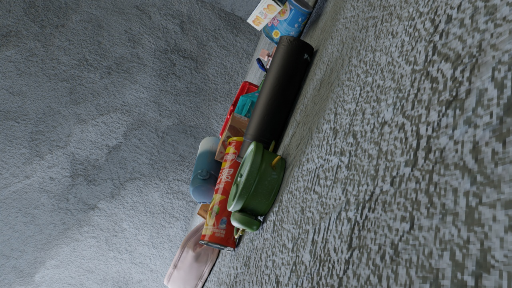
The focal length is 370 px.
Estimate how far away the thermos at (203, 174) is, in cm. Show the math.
Edges: (214, 137), (198, 203)
True size across the line of sight ~ 15.4 cm
Apparent size = sqrt((214 - 198)**2 + (203 - 137)**2) = 68 px
Distance = focal length * true size / apparent size = 370 * 15.4 / 68 = 83.8 cm
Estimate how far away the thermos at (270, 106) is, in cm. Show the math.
Edges: (288, 35), (240, 161)
True size across the line of sight ~ 25.2 cm
Apparent size = sqrt((288 - 240)**2 + (161 - 35)**2) = 135 px
Distance = focal length * true size / apparent size = 370 * 25.2 / 135 = 69.1 cm
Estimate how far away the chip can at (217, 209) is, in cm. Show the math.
Edges: (243, 137), (213, 247)
True size across the line of sight ~ 22.4 cm
Apparent size = sqrt((243 - 213)**2 + (247 - 137)**2) = 114 px
Distance = focal length * true size / apparent size = 370 * 22.4 / 114 = 72.7 cm
